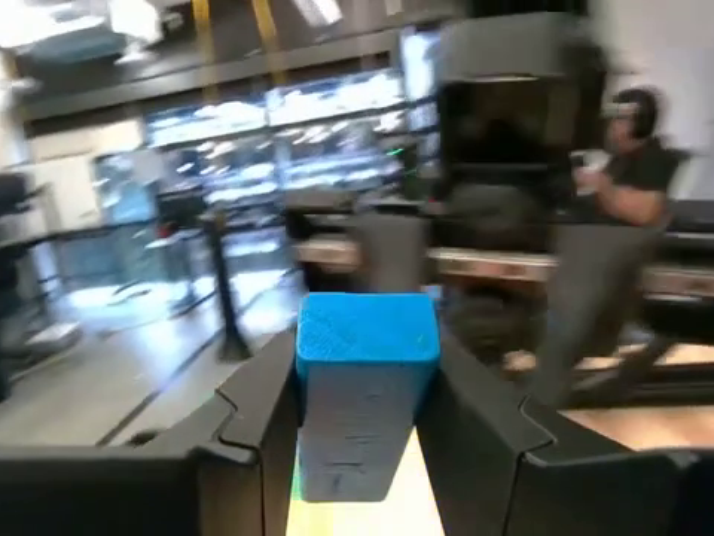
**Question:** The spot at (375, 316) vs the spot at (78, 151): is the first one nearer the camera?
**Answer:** Yep.

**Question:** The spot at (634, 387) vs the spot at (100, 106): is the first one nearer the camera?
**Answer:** Yep.

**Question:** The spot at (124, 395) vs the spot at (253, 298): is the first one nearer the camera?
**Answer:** Yep.

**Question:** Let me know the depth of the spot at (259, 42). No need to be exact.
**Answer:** 4.1m.

